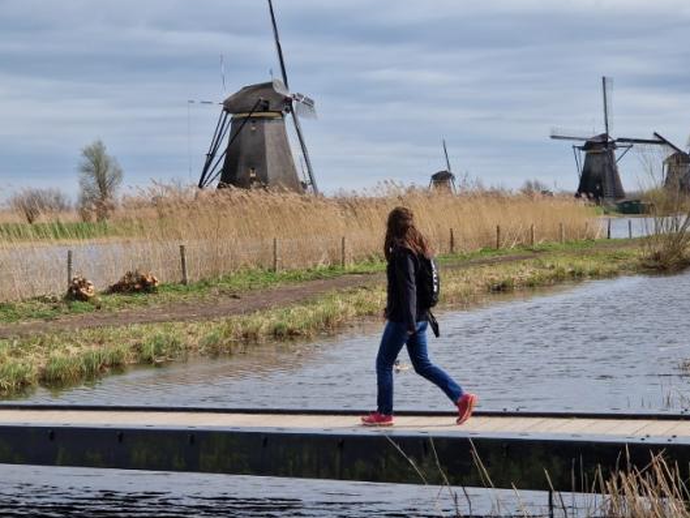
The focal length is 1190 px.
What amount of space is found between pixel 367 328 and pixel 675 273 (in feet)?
48.5

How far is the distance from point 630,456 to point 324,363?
823cm

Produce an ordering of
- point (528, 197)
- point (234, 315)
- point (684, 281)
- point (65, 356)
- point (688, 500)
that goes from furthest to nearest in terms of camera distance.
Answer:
point (528, 197) > point (684, 281) > point (234, 315) > point (65, 356) > point (688, 500)

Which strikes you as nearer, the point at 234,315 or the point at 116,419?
the point at 116,419

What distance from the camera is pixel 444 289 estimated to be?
81.0ft

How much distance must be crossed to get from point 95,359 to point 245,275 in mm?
9045

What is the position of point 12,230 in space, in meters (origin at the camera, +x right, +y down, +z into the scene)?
(-5.73, -0.49, 20.49)

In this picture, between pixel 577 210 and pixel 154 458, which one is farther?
pixel 577 210

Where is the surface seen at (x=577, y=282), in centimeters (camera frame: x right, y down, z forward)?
(578, 58, 2956)

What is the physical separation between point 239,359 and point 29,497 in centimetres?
688

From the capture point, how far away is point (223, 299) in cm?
2138

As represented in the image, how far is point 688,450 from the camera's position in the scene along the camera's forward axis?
25.0ft

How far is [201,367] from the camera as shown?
1562 centimetres

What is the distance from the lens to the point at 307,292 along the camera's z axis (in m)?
22.5

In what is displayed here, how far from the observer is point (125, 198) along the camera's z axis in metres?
23.6

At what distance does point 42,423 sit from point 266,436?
80.5 inches

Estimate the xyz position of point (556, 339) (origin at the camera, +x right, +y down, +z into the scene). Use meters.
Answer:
(3.20, 1.22, 17.97)

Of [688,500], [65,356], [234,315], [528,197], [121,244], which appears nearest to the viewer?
[688,500]

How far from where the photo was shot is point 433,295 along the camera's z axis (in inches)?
343

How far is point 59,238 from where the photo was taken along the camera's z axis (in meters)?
21.5

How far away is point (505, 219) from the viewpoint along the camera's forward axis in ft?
118

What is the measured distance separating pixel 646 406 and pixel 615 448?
13.3 ft

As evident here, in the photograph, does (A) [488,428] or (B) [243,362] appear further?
(B) [243,362]
